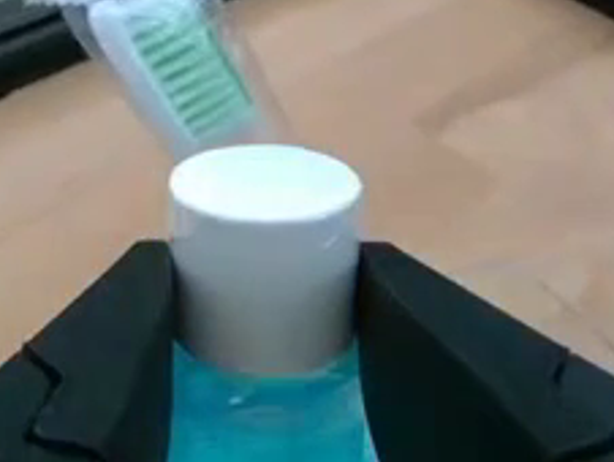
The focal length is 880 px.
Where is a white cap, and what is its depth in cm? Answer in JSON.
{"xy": [267, 197], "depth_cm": 10.2}
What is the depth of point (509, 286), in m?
0.301
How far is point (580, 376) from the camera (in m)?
0.070
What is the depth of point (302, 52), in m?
0.399
